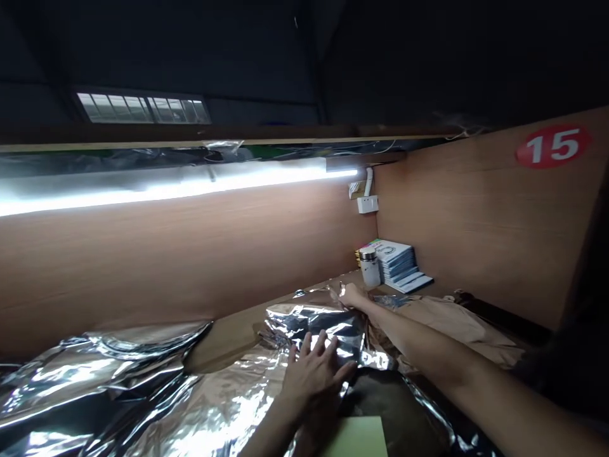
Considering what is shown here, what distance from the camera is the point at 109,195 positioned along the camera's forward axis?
41.8cm

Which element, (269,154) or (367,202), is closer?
(269,154)

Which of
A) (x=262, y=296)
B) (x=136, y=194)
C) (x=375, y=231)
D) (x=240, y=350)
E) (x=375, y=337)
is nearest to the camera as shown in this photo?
(x=136, y=194)

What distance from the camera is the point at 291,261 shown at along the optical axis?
751 mm

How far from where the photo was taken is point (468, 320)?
0.49 metres

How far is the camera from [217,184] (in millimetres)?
452

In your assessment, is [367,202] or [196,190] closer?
[196,190]

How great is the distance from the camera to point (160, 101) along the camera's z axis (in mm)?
2249

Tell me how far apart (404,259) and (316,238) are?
35.5 cm

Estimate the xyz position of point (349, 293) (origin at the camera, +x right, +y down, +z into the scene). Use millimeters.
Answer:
(127, 238, 542)

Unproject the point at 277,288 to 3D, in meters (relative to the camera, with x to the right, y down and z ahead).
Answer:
(-0.094, 0.296, 0.765)

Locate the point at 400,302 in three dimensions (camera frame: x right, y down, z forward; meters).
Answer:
(0.323, 0.330, 0.637)

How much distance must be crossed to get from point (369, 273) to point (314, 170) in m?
0.51

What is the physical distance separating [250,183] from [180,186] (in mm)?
133

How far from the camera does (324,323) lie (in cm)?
53.8

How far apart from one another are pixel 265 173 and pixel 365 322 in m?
0.58

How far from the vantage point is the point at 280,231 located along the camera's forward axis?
70.3cm

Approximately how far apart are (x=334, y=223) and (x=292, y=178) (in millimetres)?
349

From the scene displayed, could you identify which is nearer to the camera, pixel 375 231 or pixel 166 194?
pixel 166 194

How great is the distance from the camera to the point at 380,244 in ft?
2.66

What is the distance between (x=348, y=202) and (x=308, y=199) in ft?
0.59

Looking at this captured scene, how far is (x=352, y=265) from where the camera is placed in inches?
35.30

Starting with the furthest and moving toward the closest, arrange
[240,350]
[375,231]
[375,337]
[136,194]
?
1. [375,231]
2. [240,350]
3. [375,337]
4. [136,194]
